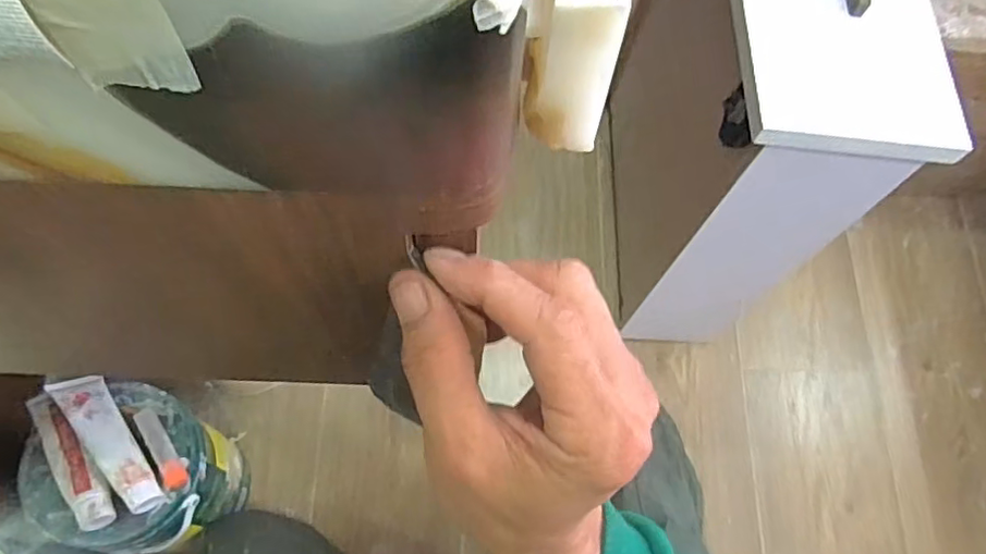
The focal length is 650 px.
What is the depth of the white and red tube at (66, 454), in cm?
65.4
